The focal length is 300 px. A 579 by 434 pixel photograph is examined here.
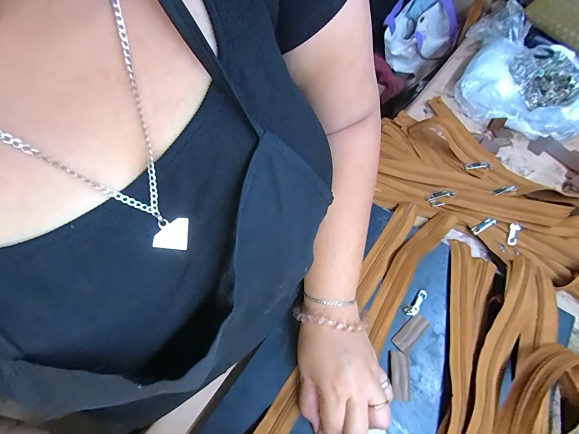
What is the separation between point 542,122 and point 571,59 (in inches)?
4.75

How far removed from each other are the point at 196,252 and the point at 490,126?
21.48 inches

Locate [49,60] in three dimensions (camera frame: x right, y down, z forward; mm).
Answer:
(-113, -74, 140)

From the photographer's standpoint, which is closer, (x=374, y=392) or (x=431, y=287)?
(x=374, y=392)

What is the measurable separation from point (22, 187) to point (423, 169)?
0.477 metres

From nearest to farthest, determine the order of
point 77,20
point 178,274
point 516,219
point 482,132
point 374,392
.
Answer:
1. point 77,20
2. point 178,274
3. point 374,392
4. point 516,219
5. point 482,132

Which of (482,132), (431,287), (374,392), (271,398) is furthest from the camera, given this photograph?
(482,132)

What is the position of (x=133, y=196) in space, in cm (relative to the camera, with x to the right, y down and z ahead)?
(-8.9, -1.2, 16.9)

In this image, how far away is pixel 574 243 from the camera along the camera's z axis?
0.403 metres

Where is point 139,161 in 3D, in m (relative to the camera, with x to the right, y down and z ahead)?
(-0.085, -0.032, 0.167)

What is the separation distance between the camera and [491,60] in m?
0.520

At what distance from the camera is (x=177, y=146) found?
171 mm

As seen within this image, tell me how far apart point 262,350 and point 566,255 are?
42.2 cm

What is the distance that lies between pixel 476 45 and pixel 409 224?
433 mm

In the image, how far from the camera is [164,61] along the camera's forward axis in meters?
0.157

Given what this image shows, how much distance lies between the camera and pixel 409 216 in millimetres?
420

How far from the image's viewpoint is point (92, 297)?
0.161 m

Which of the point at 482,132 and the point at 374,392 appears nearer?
the point at 374,392

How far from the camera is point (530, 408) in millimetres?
310

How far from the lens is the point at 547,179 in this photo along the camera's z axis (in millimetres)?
473

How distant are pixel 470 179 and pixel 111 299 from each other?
494 mm

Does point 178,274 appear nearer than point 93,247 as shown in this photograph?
No

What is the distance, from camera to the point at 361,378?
0.923 ft
